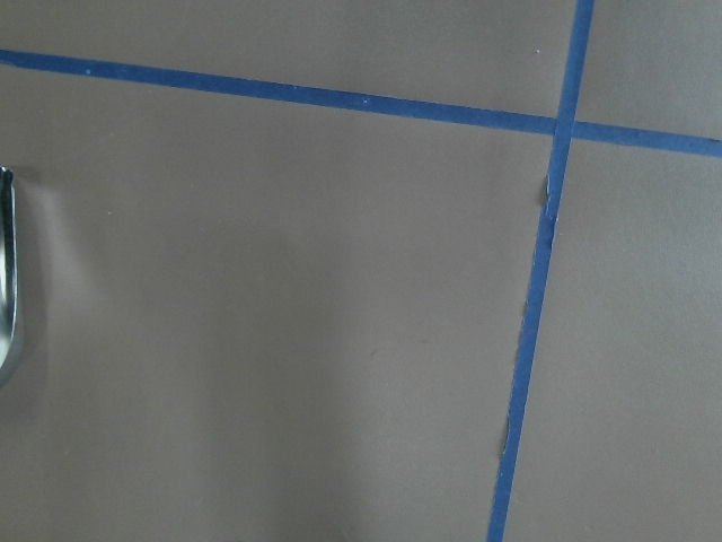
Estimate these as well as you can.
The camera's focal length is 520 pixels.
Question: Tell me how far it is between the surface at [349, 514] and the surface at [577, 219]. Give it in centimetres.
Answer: 23.3

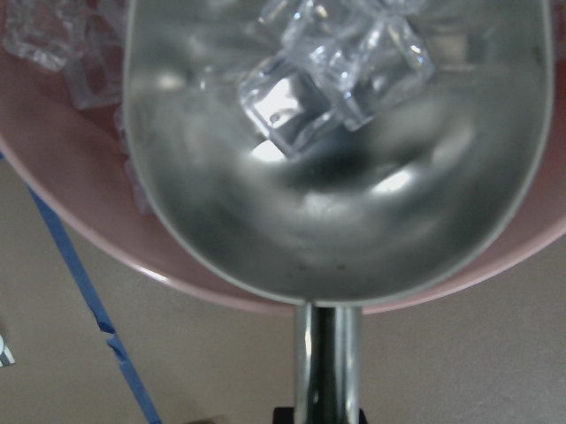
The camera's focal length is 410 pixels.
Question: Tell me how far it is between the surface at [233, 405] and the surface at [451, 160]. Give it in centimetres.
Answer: 21.7

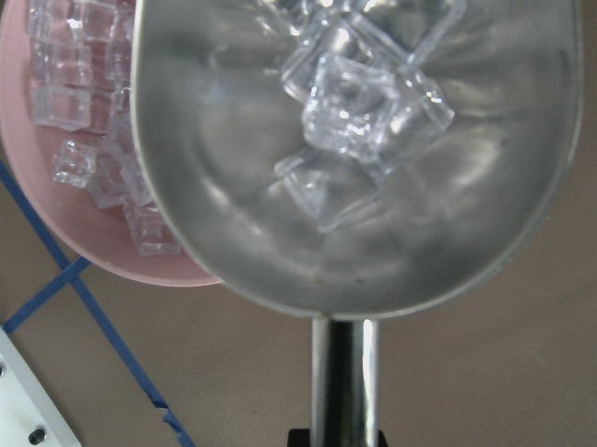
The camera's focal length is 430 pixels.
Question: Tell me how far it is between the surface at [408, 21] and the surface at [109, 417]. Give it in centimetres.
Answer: 34.5

